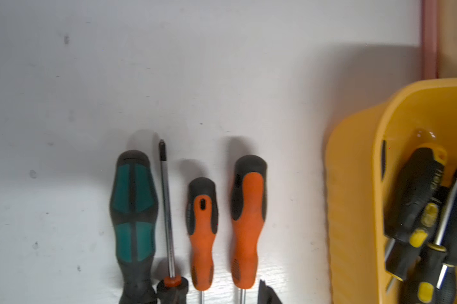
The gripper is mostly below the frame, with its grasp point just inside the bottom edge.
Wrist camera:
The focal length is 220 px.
Operator: distance left right from fingers to the slim orange-and-black screwdriver at (249, 201)? In cm, please. Number only. Count right as positive.
Robot: +2.3
Operator: In gripper-forward terms, how far away is the slim orange-and-black screwdriver at (249, 201) from the tips? In cm, please. Number only.
Robot: 7.2
